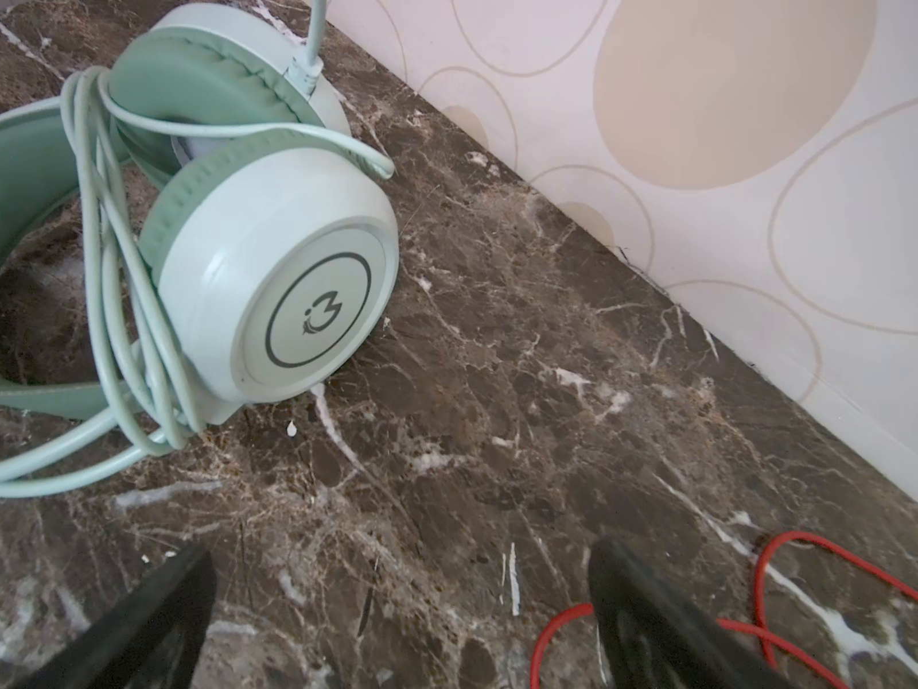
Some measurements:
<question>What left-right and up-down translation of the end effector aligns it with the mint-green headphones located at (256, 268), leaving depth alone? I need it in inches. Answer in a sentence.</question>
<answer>The lateral and vertical move bringing the gripper in line with the mint-green headphones located at (256, 268) is 1.6in to the left and 2.1in up.</answer>
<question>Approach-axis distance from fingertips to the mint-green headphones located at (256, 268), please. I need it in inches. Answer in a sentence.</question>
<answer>To be level with the mint-green headphones located at (256, 268), the gripper must still advance 1.9in.</answer>
